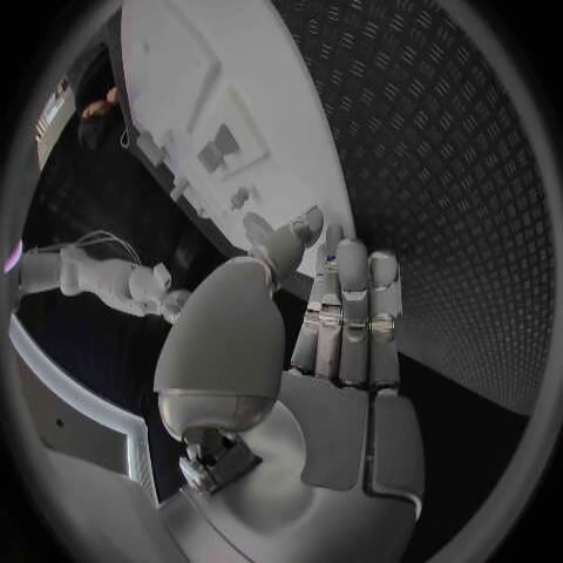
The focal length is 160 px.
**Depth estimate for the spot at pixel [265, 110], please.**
8.3 cm

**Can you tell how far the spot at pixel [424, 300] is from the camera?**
12.2 cm

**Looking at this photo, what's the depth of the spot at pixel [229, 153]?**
11.0 cm

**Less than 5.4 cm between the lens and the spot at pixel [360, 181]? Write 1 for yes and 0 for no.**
0

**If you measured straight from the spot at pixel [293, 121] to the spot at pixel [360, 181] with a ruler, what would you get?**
5.3 cm

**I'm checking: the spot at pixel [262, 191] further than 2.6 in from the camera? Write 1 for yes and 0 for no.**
1

